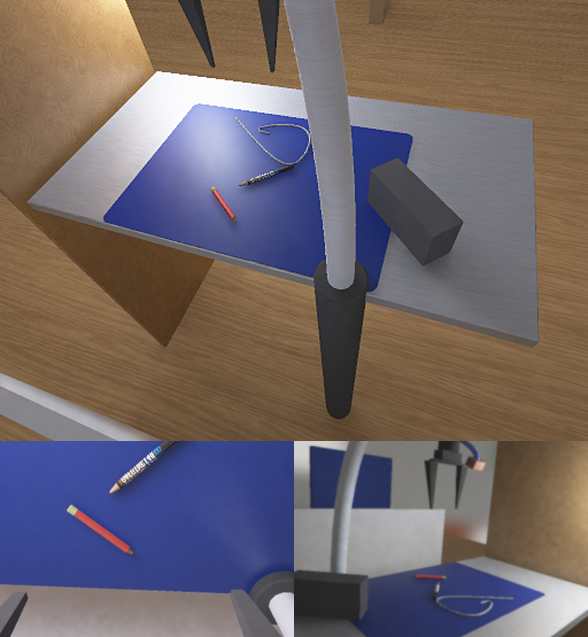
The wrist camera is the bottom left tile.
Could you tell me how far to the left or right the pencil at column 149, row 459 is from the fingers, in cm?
right 1.3 centimeters
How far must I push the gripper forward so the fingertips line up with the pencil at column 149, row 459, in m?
0.237 meters
